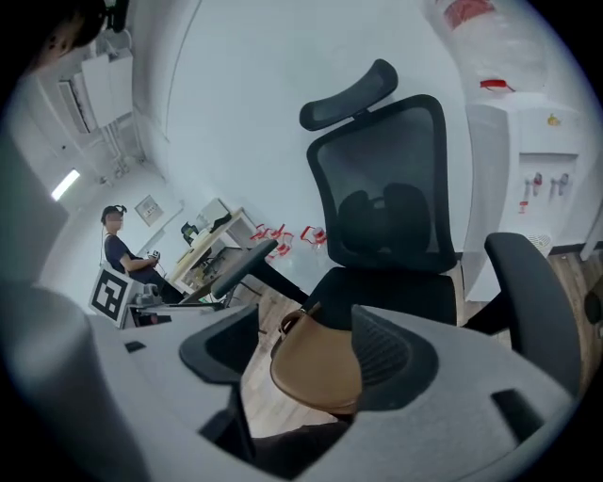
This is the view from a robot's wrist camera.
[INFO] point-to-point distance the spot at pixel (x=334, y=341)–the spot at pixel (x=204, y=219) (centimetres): 181
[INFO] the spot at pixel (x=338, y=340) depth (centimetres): 32
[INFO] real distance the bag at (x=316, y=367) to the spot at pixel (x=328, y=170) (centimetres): 65
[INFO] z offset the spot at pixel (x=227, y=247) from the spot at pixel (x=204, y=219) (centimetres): 170
